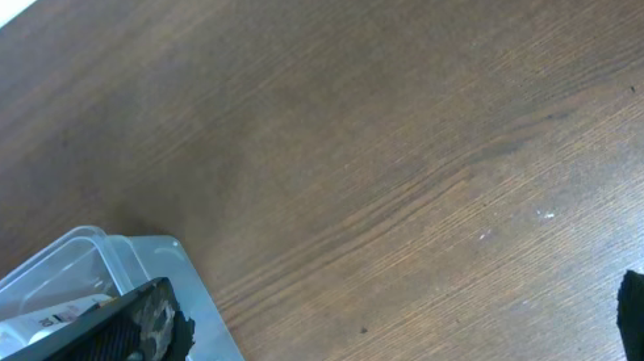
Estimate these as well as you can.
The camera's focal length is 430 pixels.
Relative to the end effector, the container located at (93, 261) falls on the left.
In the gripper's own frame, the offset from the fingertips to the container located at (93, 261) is 22.5 cm to the left, 14.6 cm down and 18.8 cm forward.
